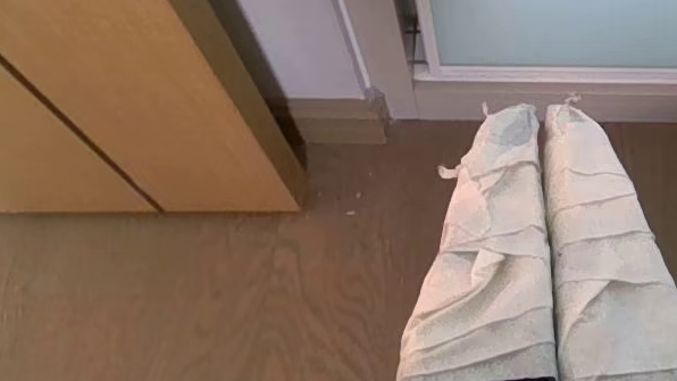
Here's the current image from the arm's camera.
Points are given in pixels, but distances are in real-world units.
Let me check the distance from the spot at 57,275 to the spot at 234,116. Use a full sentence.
distance from the spot at 57,275 to the spot at 234,116 is roughly 35.9cm

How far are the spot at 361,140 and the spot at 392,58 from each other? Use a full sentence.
From the spot at 361,140 to the spot at 392,58 it is 13.3cm.

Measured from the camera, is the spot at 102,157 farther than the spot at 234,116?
Yes

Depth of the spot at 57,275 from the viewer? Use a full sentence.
The estimated depth of the spot at 57,275 from the camera is 87.4cm.

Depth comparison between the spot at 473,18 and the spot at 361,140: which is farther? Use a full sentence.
Checking the spot at 473,18 against the spot at 361,140, the farther from the camera turns out to be the spot at 361,140.

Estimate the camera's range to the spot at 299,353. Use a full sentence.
The distance from the camera to the spot at 299,353 is 78.3cm.

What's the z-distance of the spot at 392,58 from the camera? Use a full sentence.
In this image, the depth of the spot at 392,58 is roughly 77.0cm.

